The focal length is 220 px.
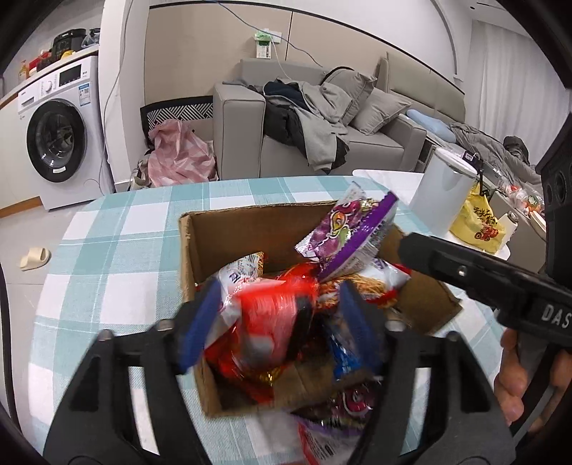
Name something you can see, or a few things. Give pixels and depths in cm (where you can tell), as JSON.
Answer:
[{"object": "white bin", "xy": [443, 193], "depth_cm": 45.3}, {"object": "open cardboard box", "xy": [186, 250], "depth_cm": 15.4}, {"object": "purple snack bag", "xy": [347, 233], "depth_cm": 17.6}, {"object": "teal-checked table", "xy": [107, 258], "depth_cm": 25.4}, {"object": "yellow bag", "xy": [479, 225]}, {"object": "red packet", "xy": [275, 315], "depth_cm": 13.2}]

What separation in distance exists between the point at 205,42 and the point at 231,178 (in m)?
1.10

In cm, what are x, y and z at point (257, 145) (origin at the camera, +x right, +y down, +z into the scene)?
(-10.8, -37.0, 98.8)

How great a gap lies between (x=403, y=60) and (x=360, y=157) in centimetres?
146.8

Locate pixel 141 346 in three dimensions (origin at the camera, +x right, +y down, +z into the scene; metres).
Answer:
(-0.052, 0.046, 0.061)

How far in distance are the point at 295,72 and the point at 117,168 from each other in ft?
4.54

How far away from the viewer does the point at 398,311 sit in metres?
0.20

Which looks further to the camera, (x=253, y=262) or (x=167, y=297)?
(x=167, y=297)

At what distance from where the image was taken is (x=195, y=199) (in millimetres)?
390

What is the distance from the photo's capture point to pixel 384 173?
2.746ft

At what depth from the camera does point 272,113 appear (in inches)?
36.37

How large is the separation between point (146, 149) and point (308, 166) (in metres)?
1.27

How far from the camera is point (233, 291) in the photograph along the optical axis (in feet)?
0.52

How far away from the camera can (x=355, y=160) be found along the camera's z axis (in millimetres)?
1236

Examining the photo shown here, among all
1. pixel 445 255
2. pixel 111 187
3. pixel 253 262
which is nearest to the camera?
pixel 445 255

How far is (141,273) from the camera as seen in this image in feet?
0.82

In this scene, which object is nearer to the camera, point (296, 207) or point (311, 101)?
point (296, 207)

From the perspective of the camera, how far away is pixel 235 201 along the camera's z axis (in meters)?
0.40
